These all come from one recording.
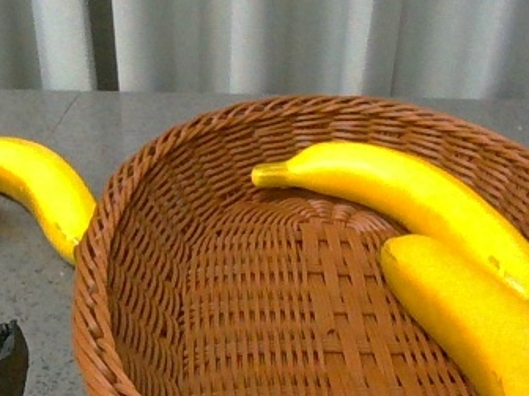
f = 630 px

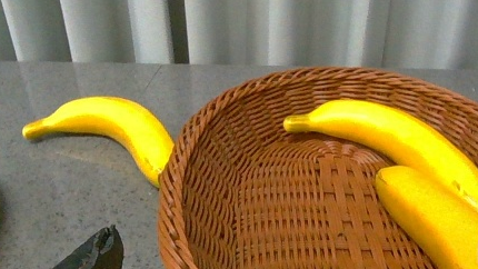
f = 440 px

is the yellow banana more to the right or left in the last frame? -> Right
